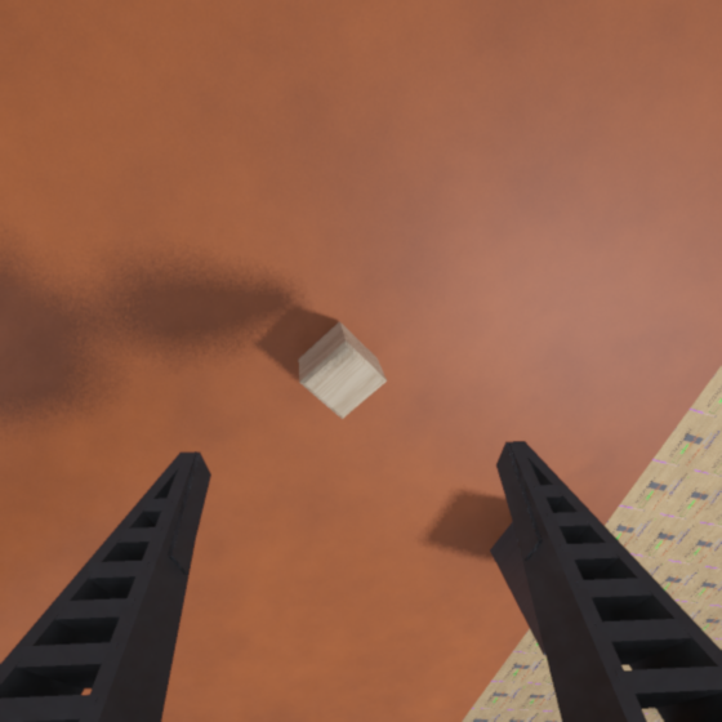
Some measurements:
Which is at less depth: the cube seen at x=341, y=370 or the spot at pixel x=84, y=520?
cube seen at x=341, y=370
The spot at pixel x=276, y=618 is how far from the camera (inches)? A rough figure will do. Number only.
10
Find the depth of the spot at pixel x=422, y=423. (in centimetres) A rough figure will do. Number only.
22
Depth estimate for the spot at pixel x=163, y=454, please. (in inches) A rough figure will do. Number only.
8
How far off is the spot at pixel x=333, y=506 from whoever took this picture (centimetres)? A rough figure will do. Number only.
23
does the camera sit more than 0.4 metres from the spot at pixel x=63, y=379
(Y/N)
N.
